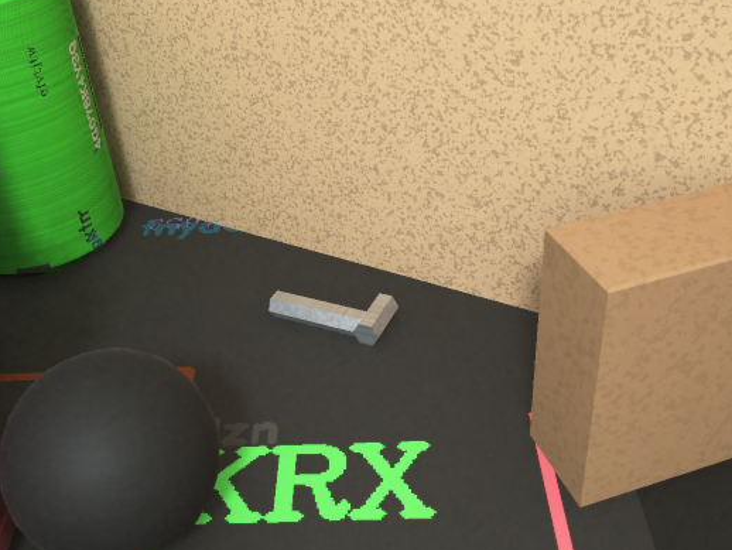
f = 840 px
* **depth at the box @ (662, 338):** 20.8 cm.
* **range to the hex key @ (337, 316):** 30.0 cm.
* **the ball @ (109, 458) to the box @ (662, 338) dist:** 13.5 cm.
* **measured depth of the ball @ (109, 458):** 19.7 cm.
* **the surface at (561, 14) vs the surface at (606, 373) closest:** The surface at (606, 373).
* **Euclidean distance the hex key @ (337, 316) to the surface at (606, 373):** 11.4 cm.
